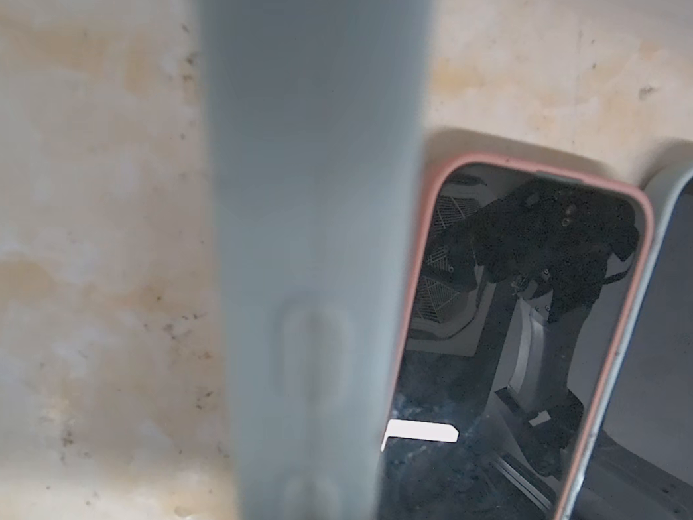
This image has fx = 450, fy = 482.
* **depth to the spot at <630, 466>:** 16 centimetres
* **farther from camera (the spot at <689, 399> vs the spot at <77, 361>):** the spot at <689, 399>
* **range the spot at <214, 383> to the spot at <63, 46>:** 8 centimetres
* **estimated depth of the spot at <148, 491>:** 11 centimetres
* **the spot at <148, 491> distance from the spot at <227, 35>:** 11 centimetres
